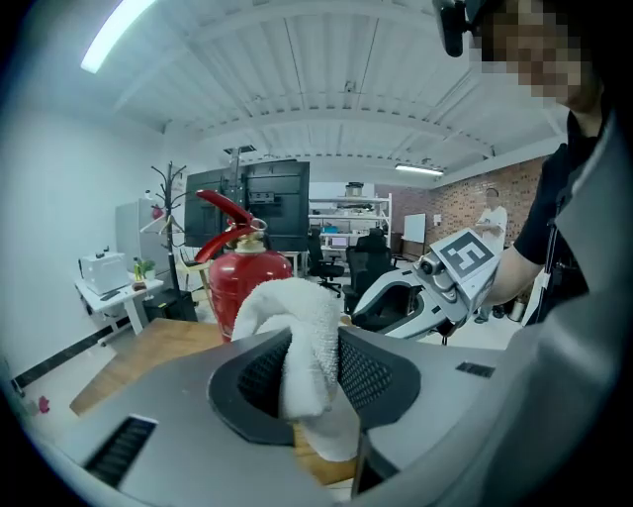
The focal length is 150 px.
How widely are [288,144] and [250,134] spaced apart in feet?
2.667

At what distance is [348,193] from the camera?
3335 millimetres

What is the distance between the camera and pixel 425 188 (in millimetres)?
3625

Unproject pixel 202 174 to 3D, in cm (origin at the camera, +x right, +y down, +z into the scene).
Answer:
(-101.6, -68.1, 112.8)

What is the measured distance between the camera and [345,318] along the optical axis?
0.690 m

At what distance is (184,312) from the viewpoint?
1087mm

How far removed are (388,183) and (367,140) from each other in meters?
1.583

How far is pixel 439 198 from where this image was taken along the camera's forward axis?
10.825 feet

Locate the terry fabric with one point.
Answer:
(303,337)

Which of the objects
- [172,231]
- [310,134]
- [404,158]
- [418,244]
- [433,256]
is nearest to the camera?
[433,256]

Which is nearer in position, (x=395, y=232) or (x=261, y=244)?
(x=261, y=244)

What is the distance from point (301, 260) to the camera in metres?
3.530

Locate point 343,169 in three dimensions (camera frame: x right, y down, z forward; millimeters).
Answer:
(832, -2017, 3562)

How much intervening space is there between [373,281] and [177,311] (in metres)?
2.007

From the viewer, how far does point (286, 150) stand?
302.2 cm

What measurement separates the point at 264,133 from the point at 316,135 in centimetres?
98.2

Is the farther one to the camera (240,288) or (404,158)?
(404,158)

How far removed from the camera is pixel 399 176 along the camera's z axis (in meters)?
3.539
